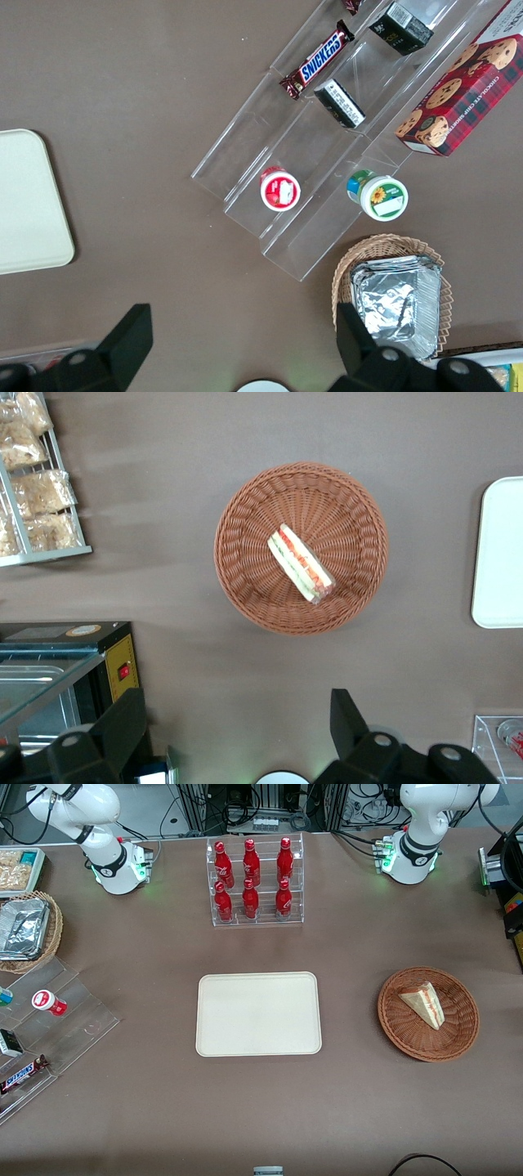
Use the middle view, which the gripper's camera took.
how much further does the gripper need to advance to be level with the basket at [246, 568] Approx. 17.3 inches.
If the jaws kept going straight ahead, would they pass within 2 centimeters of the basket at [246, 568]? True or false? false
